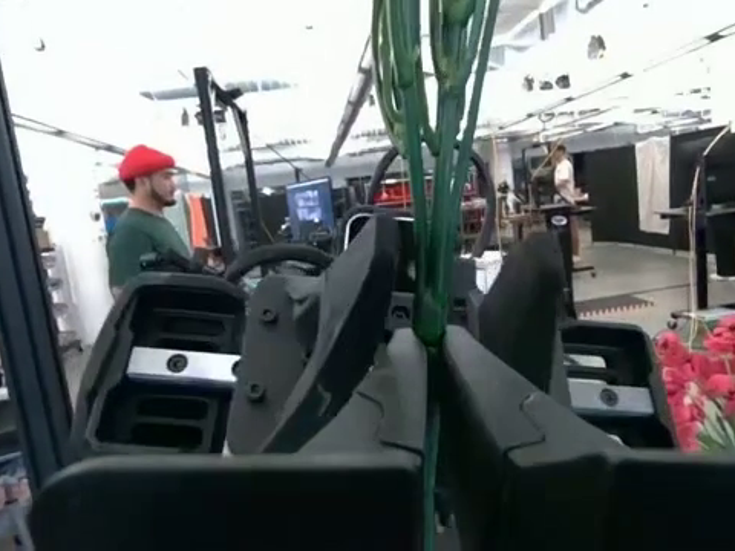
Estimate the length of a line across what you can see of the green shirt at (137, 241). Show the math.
Actual size ≈ 26.5 cm
Opposite edges: (108, 255), (172, 226)
Apparent size = √((172 - 108)² + (255 - 226)²) = 70 px
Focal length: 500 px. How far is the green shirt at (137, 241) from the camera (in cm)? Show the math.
Depth = focal length · actual size / apparent size = 500 · 26.5 / 70 = 189.3 cm
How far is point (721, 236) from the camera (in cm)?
348.7
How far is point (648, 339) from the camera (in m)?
0.179
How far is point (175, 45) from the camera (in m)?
4.372
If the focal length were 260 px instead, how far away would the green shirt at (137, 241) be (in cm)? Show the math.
Depth = focal length · actual size / apparent size = 260 · 26.5 / 70 = 98.4 cm
